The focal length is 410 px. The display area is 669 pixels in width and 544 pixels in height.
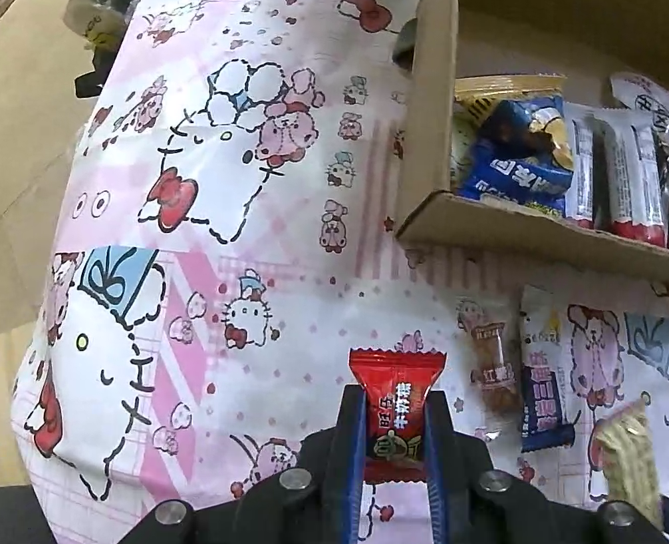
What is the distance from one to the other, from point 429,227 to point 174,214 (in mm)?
136

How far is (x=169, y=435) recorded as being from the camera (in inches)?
7.02

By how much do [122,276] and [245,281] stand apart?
73 millimetres

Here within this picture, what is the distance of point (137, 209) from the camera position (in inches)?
8.67

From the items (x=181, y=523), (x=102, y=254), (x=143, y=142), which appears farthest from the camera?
(x=143, y=142)

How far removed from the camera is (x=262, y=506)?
69 mm

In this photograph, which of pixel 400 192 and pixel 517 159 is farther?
pixel 400 192

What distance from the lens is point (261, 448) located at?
0.589ft

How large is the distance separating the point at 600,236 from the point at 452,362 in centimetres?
10.1

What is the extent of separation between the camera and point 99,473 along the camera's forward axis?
0.547ft

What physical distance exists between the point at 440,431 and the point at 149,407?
15.2 centimetres

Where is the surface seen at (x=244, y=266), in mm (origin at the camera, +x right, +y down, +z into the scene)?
(-46, -3, 205)

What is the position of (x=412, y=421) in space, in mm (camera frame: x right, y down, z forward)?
(21, 42, 109)

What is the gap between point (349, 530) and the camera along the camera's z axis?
66mm

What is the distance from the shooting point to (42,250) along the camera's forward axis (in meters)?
0.763

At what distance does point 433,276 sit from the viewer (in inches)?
8.38

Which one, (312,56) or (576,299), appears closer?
(576,299)

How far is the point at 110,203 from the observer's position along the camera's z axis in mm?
230

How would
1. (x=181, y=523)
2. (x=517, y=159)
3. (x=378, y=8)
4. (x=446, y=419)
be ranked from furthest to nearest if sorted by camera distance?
(x=378, y=8)
(x=517, y=159)
(x=446, y=419)
(x=181, y=523)

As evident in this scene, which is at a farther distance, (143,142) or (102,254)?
(143,142)

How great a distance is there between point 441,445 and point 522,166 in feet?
0.474

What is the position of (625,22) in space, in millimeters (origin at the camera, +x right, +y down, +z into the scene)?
(190, -179, 189)

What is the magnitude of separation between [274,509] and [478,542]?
1.51 inches
